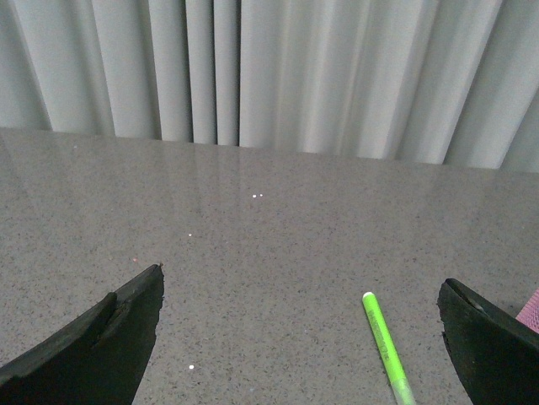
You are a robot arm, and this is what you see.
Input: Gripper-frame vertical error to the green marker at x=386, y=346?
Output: down 8.0 in
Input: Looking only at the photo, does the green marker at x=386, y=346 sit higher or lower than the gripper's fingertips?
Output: lower
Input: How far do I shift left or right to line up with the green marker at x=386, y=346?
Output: right 4.1 in
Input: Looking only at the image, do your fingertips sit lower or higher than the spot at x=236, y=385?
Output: higher
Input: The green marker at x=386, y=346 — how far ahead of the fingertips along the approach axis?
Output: 5.2 in
